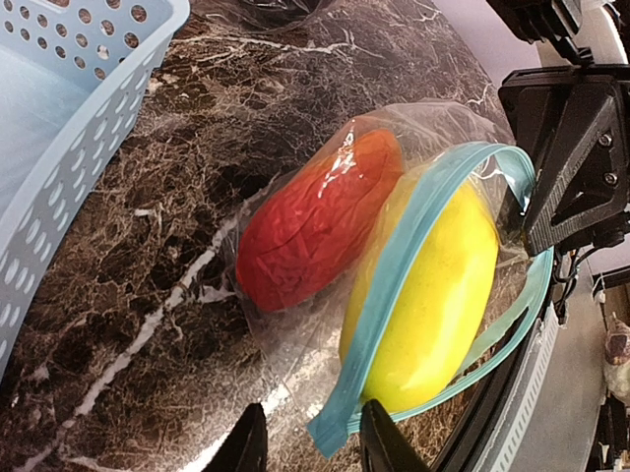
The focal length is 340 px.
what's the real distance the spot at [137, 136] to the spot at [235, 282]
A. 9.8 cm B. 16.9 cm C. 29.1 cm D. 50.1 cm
A.
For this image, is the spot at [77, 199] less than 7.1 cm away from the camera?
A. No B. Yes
A.
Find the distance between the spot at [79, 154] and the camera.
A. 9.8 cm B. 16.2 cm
A.
